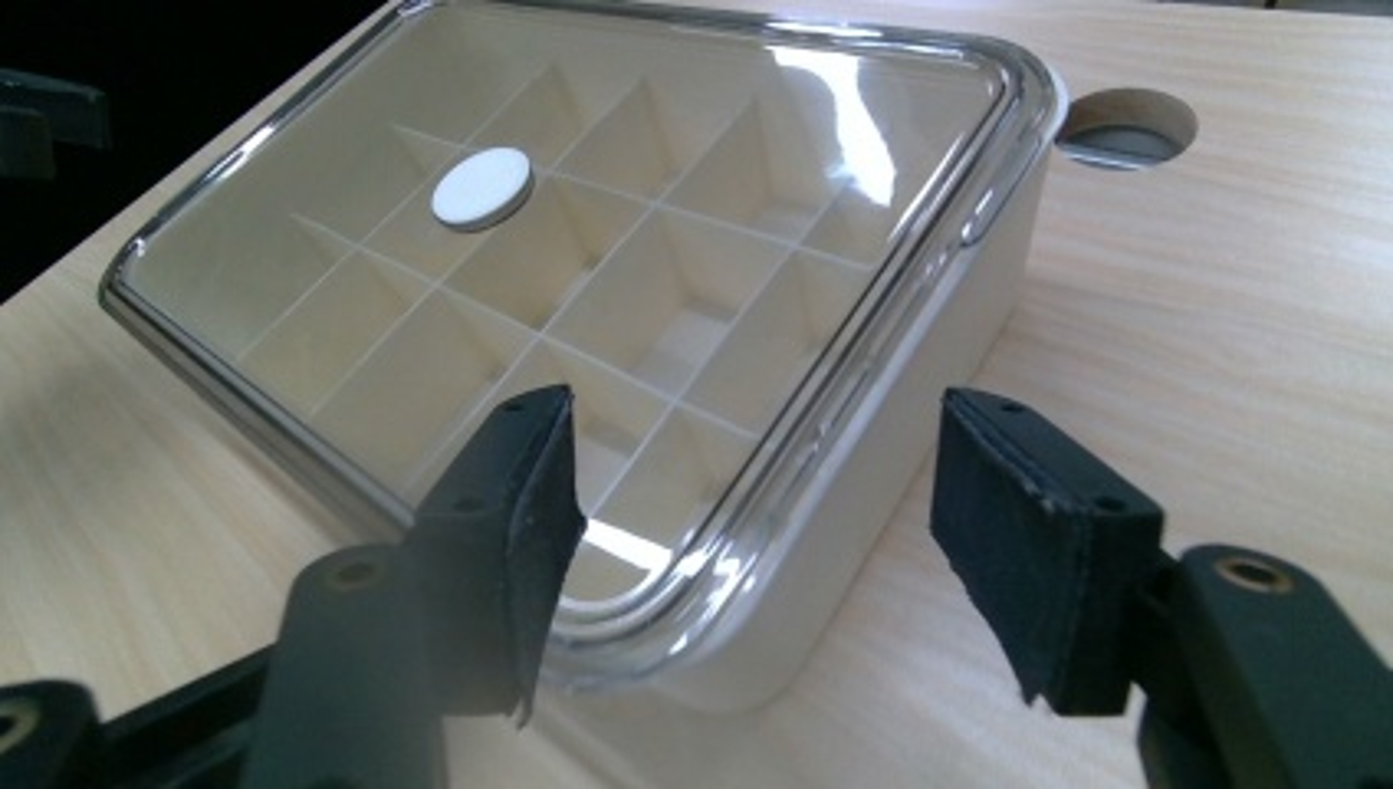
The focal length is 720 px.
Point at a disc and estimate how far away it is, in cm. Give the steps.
Position in the image: (481, 185)
Opposite edges: (436, 213), (530, 166)
Size in the image = sqrt((530 - 436)^2 + (213 - 166)^2) = 105 px
Physical size ≈ 3.3 cm
Depth = focal length * physical size / size in the image = 720 * 3.3 / 105 = 22.6 cm
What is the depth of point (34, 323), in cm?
43.0
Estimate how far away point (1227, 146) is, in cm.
25.7
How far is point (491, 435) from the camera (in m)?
0.09
